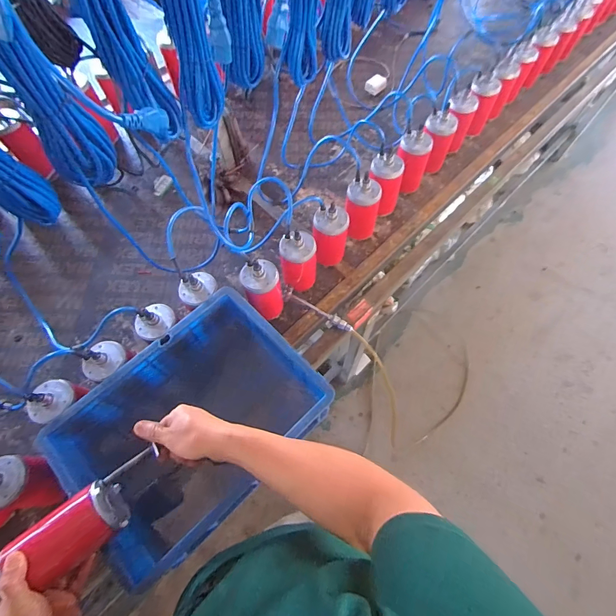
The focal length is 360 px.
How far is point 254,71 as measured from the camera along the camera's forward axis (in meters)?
0.615

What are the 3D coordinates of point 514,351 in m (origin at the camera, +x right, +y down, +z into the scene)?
(0.882, 0.184, 1.520)

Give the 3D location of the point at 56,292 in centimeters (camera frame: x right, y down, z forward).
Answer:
(-57.9, -3.6, 82.1)

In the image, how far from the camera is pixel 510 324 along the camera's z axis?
5.039ft

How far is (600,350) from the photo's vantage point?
1.517 meters

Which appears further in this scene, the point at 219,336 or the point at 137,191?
the point at 137,191

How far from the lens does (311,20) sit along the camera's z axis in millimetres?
589

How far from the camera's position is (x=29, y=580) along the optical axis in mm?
428

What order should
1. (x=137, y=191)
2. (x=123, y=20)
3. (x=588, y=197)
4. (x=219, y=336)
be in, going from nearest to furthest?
(x=123, y=20) → (x=219, y=336) → (x=137, y=191) → (x=588, y=197)

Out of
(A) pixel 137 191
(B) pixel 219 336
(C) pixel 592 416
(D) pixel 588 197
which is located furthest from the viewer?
(D) pixel 588 197

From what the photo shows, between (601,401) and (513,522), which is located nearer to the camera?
(513,522)

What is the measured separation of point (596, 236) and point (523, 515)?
1388 millimetres

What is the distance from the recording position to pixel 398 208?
93.0 cm

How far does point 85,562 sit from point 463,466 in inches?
49.83

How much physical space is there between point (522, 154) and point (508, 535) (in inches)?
50.00

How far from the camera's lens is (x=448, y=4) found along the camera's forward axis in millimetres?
1175

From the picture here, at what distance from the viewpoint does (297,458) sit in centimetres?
45.6

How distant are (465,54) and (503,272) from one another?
3.002 feet

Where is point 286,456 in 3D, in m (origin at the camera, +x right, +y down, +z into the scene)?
(-0.027, 0.192, 0.460)

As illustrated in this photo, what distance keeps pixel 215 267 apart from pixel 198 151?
296 millimetres

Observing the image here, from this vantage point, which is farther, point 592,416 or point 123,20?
point 592,416

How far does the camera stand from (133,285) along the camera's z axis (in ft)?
2.763

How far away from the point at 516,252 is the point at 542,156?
1.853 ft
